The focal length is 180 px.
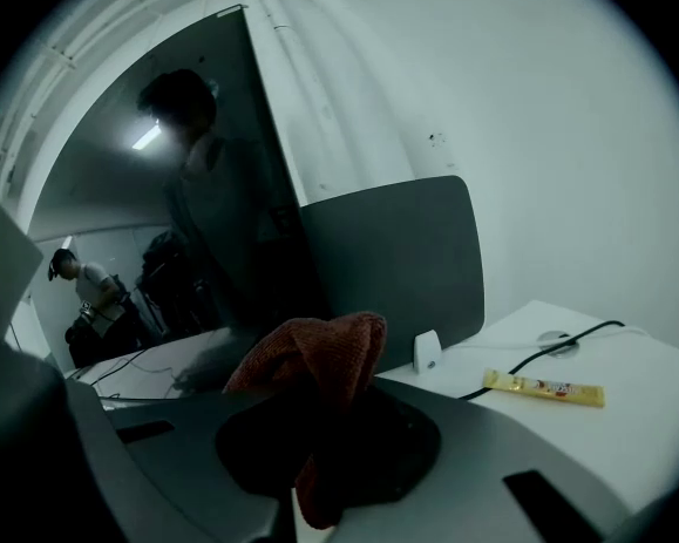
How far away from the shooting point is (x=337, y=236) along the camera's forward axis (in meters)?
0.196

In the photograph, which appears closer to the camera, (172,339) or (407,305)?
(172,339)

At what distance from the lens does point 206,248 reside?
0.303 ft

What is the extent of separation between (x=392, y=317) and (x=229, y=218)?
19.9cm

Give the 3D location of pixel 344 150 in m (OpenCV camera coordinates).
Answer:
(0.008, -0.187, 0.248)

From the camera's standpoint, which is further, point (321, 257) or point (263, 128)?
point (321, 257)

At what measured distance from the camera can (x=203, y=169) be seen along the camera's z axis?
0.266 ft

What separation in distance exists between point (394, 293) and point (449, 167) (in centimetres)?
24.5

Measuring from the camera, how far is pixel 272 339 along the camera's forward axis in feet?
0.304

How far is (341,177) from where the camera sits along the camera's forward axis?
0.802 ft

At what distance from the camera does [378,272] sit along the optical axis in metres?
0.204

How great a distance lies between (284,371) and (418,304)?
0.590 feet

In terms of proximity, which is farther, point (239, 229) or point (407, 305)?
point (407, 305)

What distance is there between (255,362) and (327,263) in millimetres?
130

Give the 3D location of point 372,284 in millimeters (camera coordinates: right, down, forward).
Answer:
(39, 15, 206)

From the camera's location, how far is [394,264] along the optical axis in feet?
0.671

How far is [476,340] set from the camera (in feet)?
0.761
